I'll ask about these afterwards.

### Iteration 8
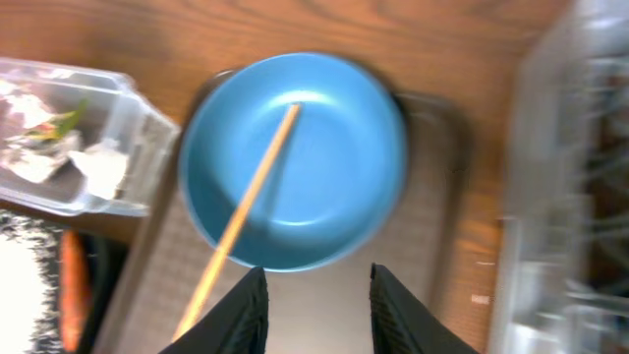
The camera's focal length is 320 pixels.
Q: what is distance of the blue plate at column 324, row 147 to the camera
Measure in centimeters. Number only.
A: 32.4

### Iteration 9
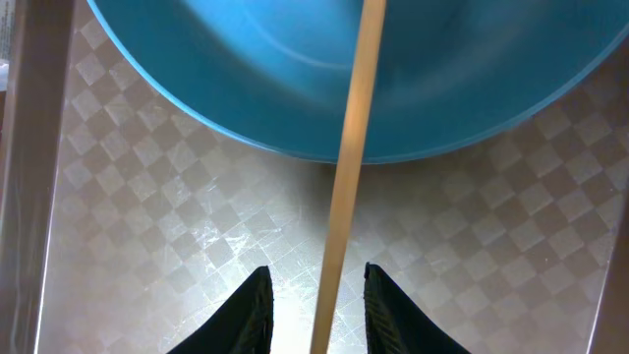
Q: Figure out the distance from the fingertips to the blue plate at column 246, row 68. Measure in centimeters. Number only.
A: 10.1

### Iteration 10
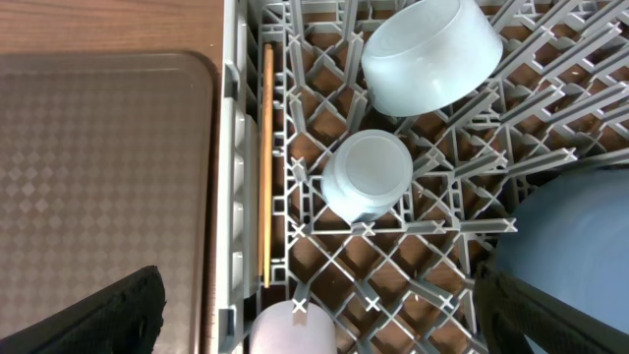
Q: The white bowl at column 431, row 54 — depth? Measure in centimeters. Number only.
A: 23.6
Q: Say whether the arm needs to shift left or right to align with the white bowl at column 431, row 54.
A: right
